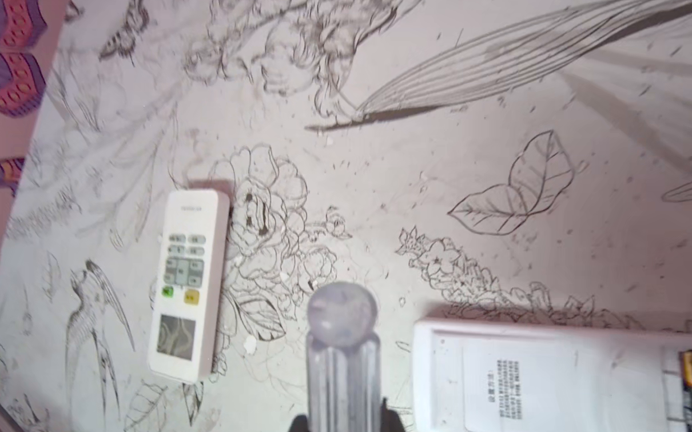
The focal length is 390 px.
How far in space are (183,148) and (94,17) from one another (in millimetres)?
230

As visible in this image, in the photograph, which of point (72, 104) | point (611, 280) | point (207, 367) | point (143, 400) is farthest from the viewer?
point (72, 104)

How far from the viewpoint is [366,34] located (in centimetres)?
26.3

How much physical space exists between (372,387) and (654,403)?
147 mm

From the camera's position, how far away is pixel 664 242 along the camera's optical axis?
17.5 centimetres

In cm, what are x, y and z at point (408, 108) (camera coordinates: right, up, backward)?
(3.9, 6.3, -24.2)

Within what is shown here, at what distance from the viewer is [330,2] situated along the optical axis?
28.1cm

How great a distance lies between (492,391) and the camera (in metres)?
0.185

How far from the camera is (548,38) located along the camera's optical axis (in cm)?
20.9

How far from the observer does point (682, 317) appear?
17.0 centimetres

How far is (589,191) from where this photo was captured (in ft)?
0.627

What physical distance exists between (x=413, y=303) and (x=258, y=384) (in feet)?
0.404

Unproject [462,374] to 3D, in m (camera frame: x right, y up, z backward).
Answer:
(0.057, -0.073, -0.191)

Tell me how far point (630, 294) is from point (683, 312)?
20 mm

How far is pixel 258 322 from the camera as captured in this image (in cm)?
27.2

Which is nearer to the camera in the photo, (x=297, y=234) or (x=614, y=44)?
(x=614, y=44)

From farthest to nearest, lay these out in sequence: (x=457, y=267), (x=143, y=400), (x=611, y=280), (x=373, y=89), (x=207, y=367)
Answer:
(x=143, y=400) > (x=207, y=367) > (x=373, y=89) > (x=457, y=267) > (x=611, y=280)

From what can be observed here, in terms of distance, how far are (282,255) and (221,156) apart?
3.88 inches

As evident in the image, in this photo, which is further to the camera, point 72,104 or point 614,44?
point 72,104

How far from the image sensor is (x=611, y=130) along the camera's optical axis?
19.0 cm

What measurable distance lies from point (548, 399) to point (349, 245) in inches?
5.10

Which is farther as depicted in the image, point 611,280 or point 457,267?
point 457,267

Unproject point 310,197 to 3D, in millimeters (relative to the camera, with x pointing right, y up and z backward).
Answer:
(-25, 12, -266)
